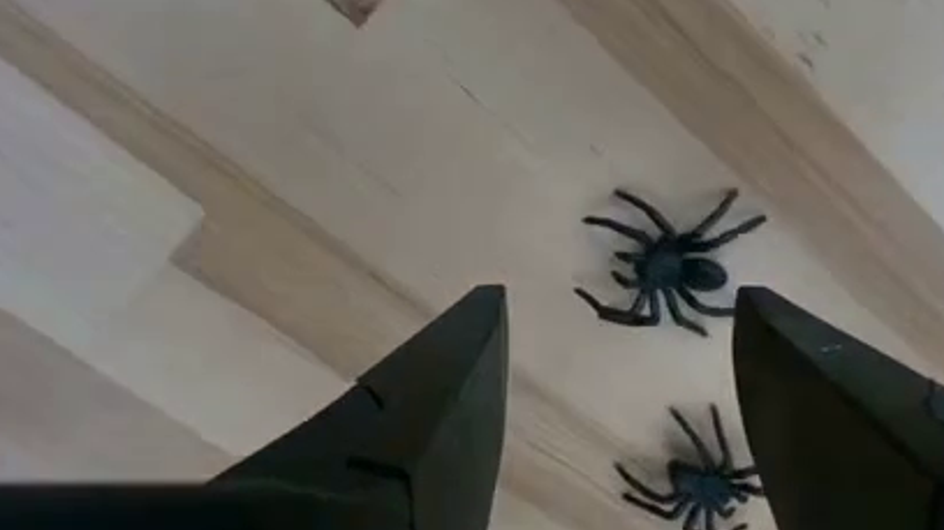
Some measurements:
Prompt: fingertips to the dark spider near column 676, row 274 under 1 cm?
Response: No

